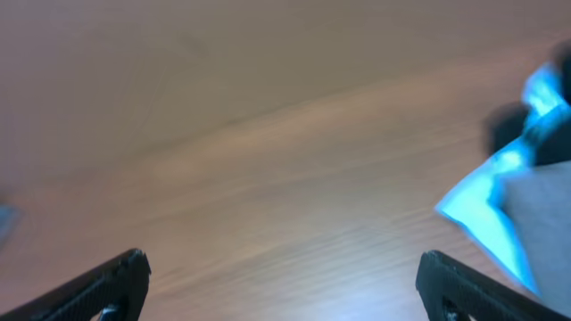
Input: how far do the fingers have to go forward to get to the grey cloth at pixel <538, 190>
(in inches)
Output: About 7.9 inches
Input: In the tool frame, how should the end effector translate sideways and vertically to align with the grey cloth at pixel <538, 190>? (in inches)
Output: Right by 10.9 inches, then down by 3.5 inches
